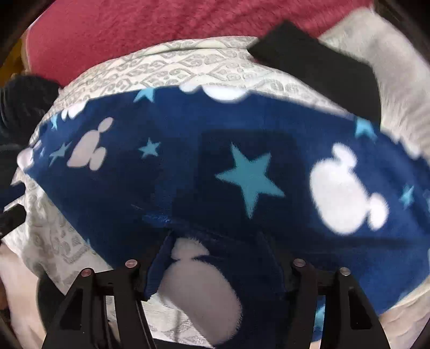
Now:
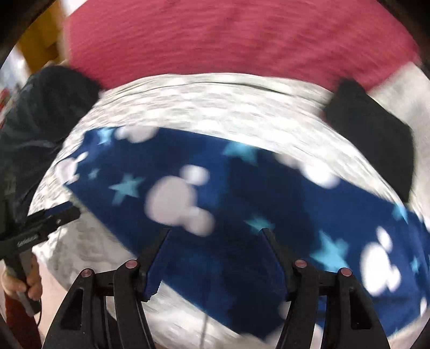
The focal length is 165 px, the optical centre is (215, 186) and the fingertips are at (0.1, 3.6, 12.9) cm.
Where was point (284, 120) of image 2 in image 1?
[208, 67]
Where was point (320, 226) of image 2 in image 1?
[230, 141]
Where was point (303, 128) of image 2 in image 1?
[227, 69]
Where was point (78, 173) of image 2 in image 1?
[33, 158]
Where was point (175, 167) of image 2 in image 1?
[96, 124]
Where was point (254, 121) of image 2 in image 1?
[177, 75]
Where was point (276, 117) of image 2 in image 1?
[200, 66]
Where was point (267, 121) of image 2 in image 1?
[190, 71]
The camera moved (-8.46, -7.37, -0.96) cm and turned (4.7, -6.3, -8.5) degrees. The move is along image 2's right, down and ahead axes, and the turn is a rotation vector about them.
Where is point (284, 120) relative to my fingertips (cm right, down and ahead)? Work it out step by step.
Match in image 1: (208, 67)
Lens distortion: too large to triangulate
Depth ≈ 26.8 cm
Right of the camera ≈ 12.8 cm
Down from the camera ≈ -12.3 cm
Offset = (right, down, depth) − fingertips = (12.8, -12.3, 26.8) − (0.1, 3.6, 12.9) = (12.7, -15.9, 13.9) cm
Between the fingers? no
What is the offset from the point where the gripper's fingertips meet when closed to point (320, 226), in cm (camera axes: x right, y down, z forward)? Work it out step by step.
Match in image 1: (230, 141)
Lens distortion: too large to triangulate
Depth ≈ 14.7 cm
Right of the camera ≈ 11.3 cm
Down from the camera ≈ 4.3 cm
Offset = (right, down, depth) − fingertips = (11.3, 4.3, 14.7) − (0.1, 3.6, 12.9) = (11.2, 0.7, 1.8) cm
Between the fingers? no
